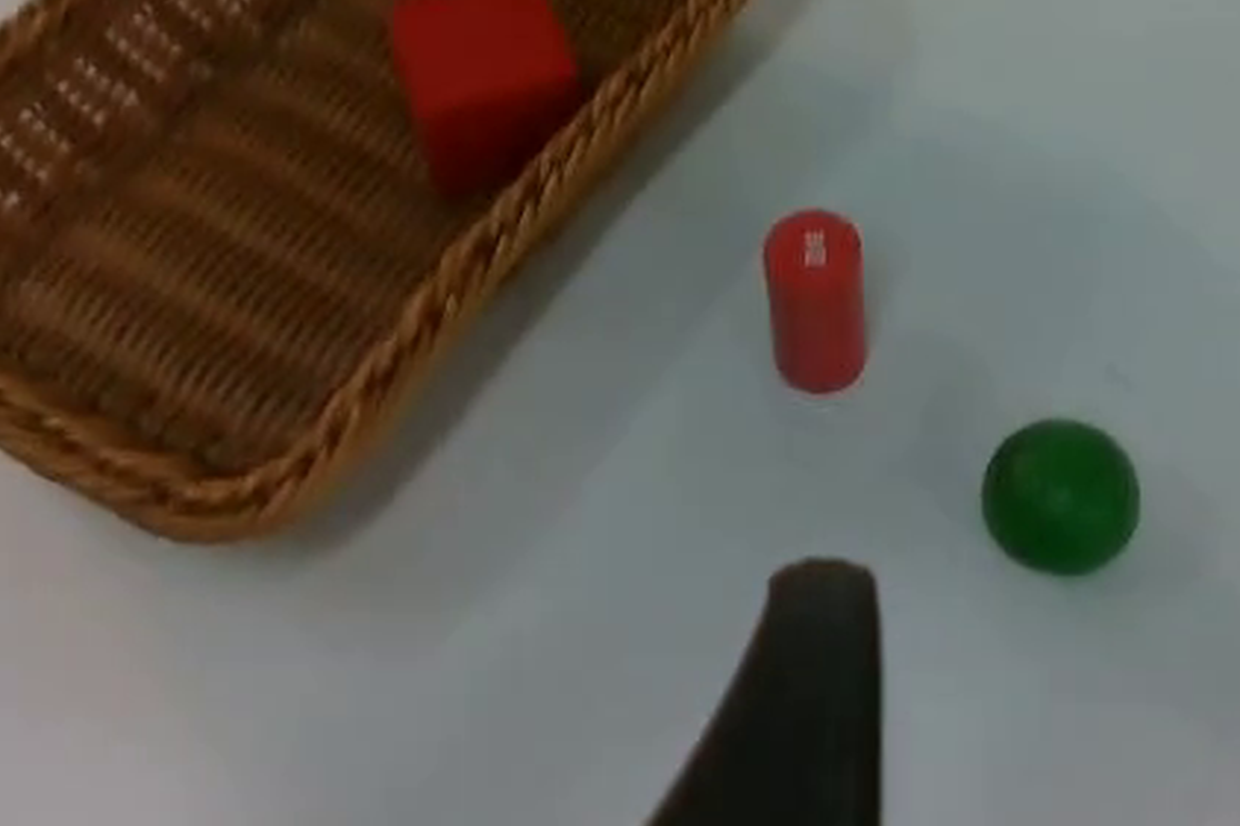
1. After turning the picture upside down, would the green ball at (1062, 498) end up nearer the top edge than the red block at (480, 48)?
yes
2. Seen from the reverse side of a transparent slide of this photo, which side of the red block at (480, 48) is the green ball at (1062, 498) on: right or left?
left
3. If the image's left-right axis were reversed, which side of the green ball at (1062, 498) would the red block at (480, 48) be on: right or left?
right
